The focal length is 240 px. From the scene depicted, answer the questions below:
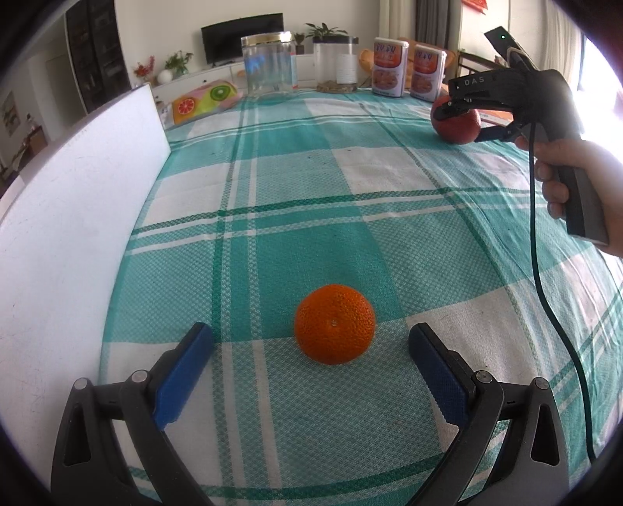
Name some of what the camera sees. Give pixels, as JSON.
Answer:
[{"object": "black cable", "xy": [541, 297]}]

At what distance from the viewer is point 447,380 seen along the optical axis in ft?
0.221

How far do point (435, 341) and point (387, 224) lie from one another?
0.089m

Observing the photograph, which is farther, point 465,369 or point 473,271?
point 473,271

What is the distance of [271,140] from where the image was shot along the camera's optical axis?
0.238 metres

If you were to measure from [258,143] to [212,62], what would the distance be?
269.3 centimetres

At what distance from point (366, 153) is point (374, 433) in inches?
8.75

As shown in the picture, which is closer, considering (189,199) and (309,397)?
(309,397)

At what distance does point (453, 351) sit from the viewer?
7.7 cm

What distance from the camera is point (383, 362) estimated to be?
0.334ft

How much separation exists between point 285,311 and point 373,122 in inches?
10.41

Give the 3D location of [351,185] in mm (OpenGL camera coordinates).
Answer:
(34, 57, -181)

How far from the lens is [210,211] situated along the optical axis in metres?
0.170

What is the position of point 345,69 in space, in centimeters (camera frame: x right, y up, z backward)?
(6.5, 33.1, -32.4)

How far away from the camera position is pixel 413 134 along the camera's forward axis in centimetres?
24.7

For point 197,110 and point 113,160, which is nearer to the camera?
point 113,160

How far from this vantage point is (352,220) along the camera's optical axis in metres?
0.157

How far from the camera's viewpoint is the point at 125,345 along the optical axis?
10.5 cm
